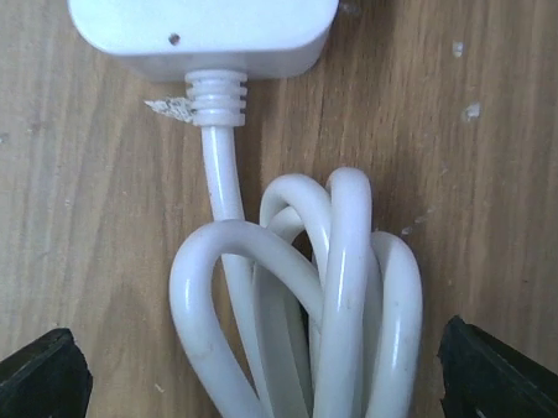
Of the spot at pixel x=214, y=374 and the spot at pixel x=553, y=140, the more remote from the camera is the spot at pixel x=553, y=140.
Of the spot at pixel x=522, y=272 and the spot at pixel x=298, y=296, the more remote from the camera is the spot at pixel x=522, y=272.
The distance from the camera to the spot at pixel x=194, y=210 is 0.118 m.
